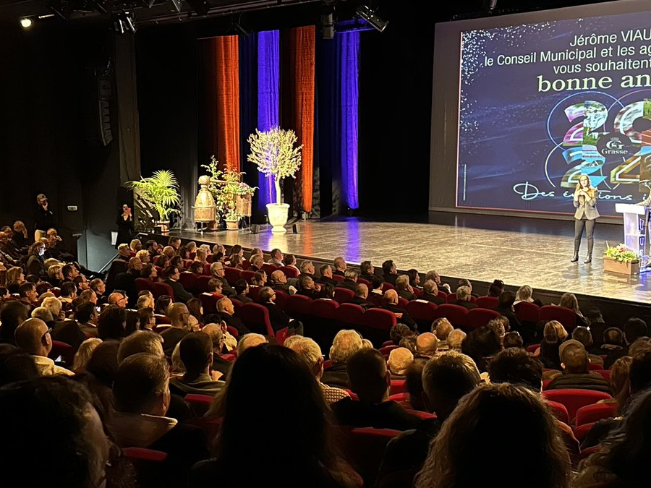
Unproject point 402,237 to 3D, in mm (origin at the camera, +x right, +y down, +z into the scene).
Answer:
(1254, -106, 12274)

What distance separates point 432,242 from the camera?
11621mm

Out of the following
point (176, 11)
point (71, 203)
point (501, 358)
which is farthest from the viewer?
point (71, 203)

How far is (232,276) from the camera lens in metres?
8.12

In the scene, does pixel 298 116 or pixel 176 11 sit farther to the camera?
pixel 298 116

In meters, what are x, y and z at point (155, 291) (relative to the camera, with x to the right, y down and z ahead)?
(-1.63, 0.46, 7.12)

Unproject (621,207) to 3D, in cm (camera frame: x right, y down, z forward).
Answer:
(364, -45, 932)

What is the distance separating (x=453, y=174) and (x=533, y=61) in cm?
276

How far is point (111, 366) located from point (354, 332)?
1.54 meters

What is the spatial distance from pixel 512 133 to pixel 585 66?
1.80 m

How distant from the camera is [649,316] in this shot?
723cm

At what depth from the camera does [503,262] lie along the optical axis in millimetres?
9669

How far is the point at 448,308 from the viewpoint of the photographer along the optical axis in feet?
20.1

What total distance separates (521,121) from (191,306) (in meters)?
10.4

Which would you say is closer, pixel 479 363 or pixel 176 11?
pixel 479 363

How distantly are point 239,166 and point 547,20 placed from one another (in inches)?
255

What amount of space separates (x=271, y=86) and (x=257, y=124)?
0.83 m

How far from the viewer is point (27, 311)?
4.15 m

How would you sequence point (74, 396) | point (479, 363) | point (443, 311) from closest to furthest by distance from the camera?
point (74, 396) → point (479, 363) → point (443, 311)

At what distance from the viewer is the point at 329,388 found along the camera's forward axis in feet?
9.80

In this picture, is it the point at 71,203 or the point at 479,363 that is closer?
the point at 479,363

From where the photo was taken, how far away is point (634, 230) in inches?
363

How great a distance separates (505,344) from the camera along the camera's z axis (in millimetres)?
4402
